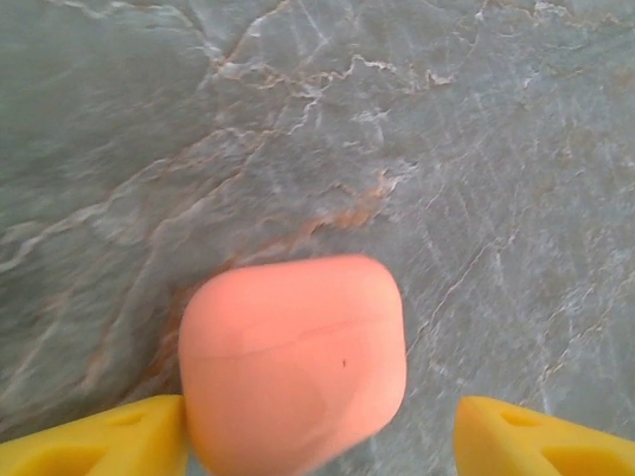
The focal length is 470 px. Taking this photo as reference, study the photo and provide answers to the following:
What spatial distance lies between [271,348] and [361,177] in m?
0.07

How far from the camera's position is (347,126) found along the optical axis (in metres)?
0.14

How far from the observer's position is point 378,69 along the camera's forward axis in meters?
0.15

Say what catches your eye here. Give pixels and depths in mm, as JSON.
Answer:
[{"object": "coral-pink charging case", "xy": [292, 365], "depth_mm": 95}]

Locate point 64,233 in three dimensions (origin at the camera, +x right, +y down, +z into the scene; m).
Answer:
(-0.049, -0.001, 0.090)

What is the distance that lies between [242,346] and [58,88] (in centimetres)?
6.3

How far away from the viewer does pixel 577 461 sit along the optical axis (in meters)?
0.07

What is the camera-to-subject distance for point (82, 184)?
93 millimetres

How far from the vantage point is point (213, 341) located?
3.38 inches

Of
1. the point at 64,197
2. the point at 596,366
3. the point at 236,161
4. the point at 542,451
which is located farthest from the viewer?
the point at 596,366

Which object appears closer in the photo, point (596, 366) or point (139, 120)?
point (139, 120)

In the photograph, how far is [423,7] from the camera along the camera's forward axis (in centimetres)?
16.6

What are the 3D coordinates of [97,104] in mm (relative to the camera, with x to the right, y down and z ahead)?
(-46, -28, 96)

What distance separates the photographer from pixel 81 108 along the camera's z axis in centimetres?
9.4

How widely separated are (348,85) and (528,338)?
0.12 m

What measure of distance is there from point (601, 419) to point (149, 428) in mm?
226

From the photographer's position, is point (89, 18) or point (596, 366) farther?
point (596, 366)

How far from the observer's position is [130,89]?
0.10 meters
